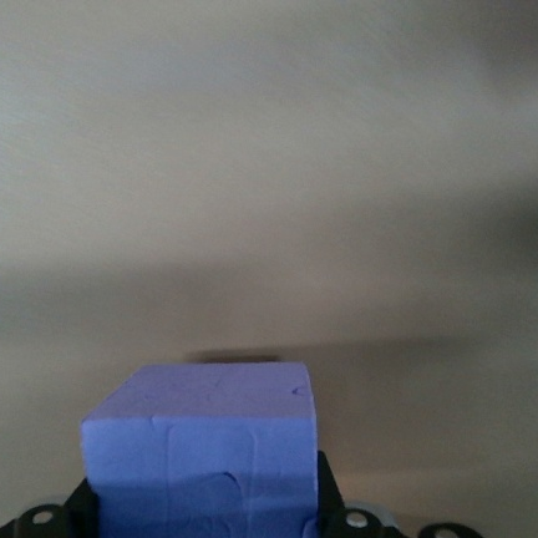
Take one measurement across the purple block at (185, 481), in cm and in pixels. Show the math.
True size ≈ 5.9 cm
Opposite edges: (91, 484), (315, 479)
Size in the image = √((315 − 91)² + (484 − 479)²) = 224 px
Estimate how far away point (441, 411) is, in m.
0.199
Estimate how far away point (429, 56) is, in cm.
16.6
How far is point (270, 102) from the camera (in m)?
0.171
